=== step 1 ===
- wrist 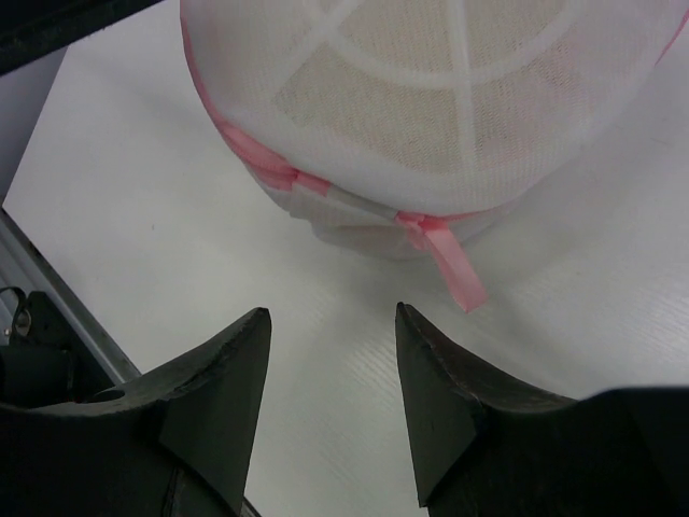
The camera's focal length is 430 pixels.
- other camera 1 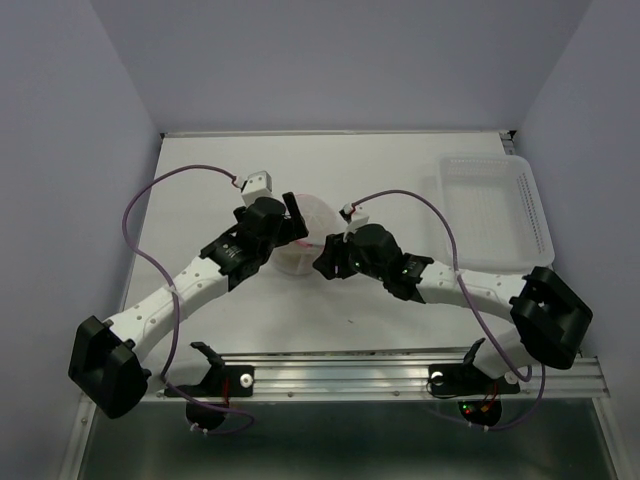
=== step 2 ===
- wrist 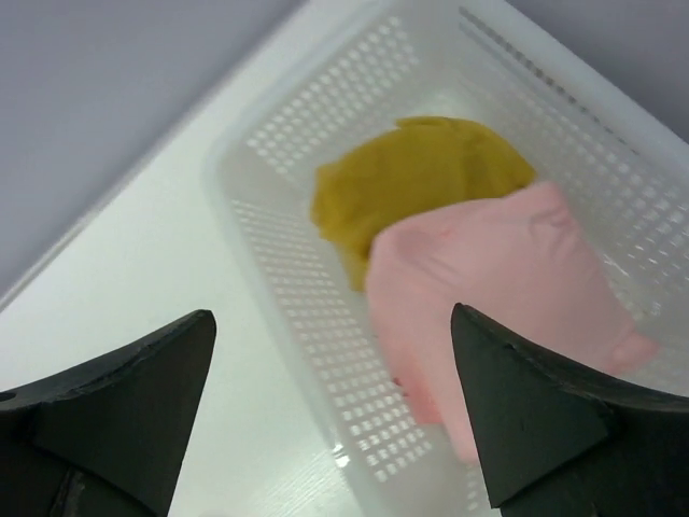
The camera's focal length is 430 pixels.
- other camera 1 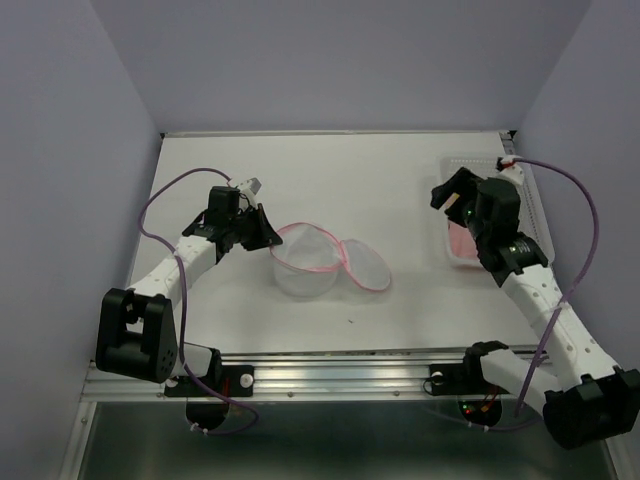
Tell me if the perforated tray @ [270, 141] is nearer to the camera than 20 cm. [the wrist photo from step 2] No
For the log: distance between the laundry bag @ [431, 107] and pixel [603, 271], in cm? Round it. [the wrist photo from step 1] 13 cm
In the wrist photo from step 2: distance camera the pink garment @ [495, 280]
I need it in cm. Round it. 26 cm
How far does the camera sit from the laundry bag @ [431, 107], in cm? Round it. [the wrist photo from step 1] 13 cm
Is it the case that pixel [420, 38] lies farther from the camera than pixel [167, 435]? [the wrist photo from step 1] Yes
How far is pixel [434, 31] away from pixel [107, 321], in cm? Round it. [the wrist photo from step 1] 36 cm
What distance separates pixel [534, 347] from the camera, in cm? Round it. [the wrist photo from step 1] 21 cm
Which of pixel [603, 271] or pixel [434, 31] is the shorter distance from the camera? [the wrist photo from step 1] Pixel [434, 31]
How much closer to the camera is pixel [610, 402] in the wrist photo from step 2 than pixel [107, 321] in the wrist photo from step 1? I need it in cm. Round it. 31 cm
